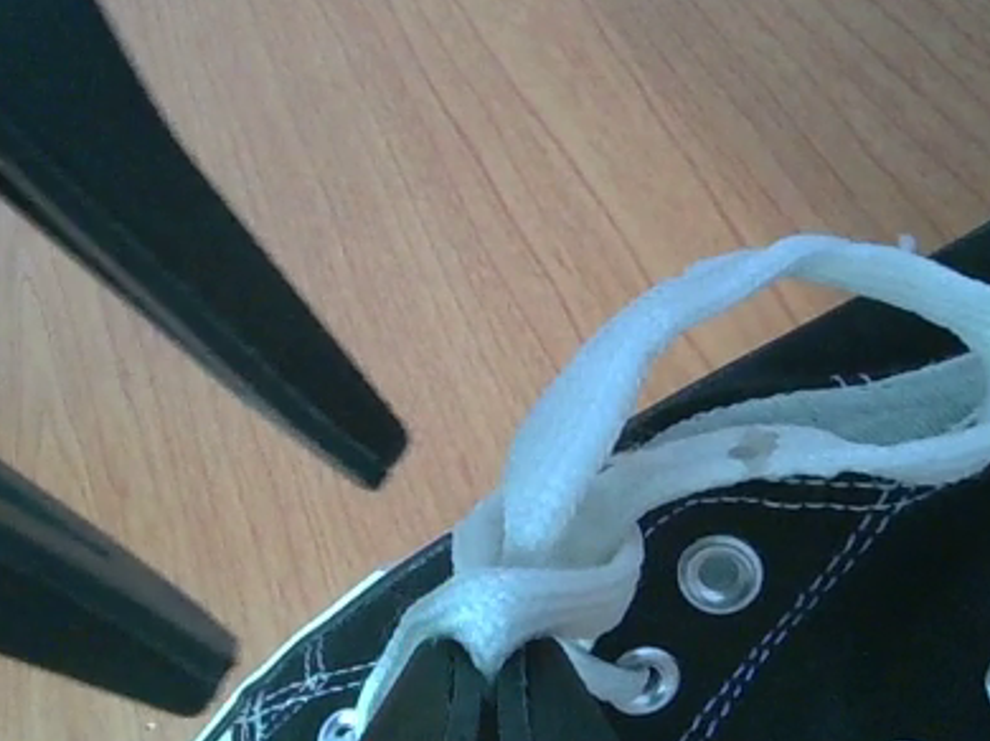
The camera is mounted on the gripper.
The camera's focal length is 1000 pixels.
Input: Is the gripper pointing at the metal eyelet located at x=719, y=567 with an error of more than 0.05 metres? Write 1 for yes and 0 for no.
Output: 0
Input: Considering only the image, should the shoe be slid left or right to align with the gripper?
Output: left
